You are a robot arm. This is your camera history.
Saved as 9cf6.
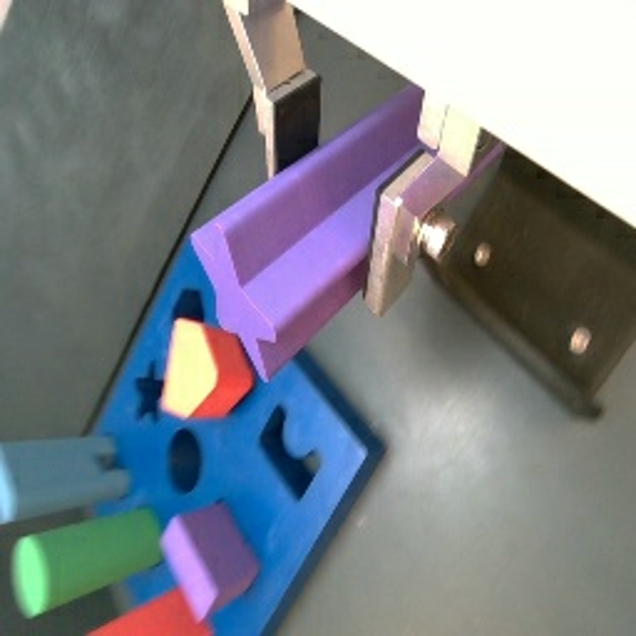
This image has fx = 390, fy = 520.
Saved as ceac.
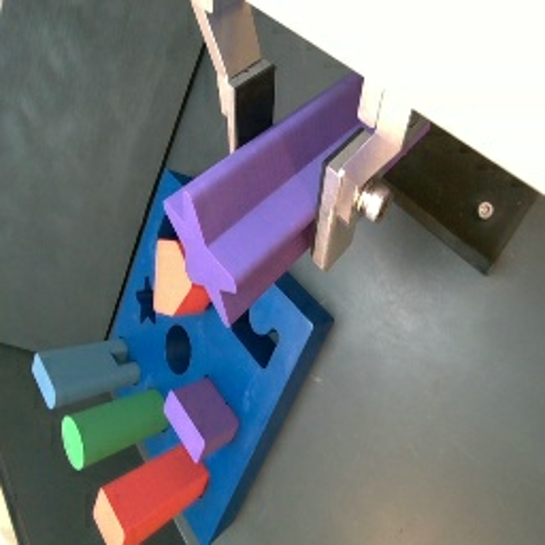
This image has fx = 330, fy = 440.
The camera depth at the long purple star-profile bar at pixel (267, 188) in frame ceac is 12.9 centimetres.
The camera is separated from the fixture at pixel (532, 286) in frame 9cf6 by 27.1 centimetres.
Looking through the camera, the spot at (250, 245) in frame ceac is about 11.8 centimetres away.
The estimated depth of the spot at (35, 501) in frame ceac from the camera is 40.4 centimetres.
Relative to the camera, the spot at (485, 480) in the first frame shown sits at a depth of 27.7 centimetres.
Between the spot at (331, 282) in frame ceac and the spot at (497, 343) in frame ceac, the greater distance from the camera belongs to the spot at (331, 282) in frame ceac.
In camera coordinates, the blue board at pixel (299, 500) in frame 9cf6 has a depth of 29.1 centimetres.
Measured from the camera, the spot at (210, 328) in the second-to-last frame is 29.3 centimetres away.
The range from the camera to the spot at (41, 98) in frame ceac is 40.7 centimetres.
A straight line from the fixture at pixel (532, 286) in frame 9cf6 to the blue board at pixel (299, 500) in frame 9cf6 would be 20.4 centimetres long.
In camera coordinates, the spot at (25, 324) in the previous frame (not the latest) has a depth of 43.3 centimetres.
